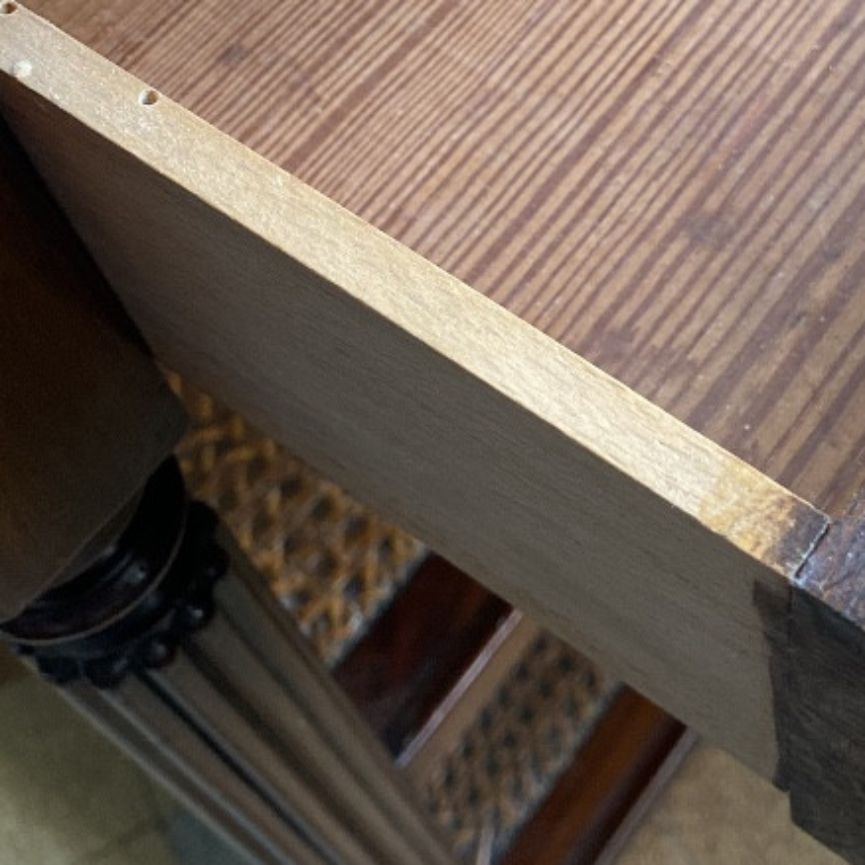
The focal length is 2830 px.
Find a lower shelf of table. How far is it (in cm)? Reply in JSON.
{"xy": [449, 680], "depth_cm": 107.7}
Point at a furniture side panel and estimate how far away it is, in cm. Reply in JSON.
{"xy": [413, 384], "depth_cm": 63.6}
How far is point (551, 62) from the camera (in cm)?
69.2
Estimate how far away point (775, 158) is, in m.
0.678
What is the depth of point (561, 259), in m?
0.667
